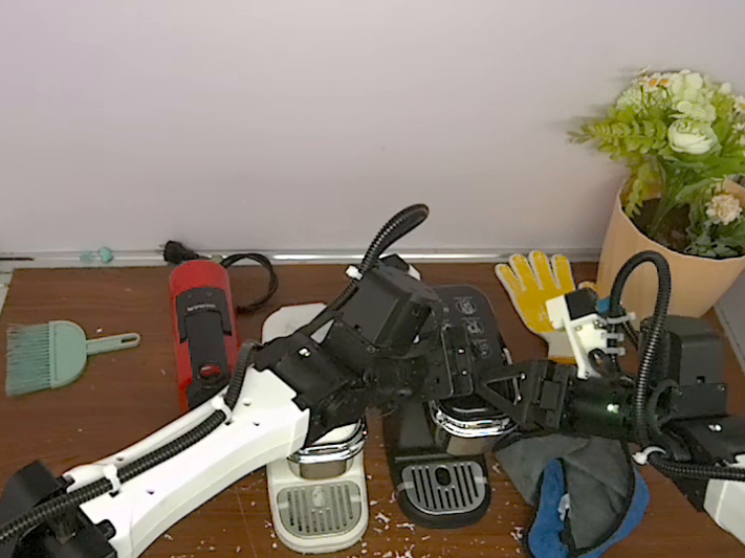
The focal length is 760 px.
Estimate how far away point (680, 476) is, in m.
0.610
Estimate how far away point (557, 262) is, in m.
1.228
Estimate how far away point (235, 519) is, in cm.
94.7
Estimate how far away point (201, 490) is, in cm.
52.3
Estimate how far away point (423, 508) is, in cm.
92.9
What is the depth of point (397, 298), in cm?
61.3
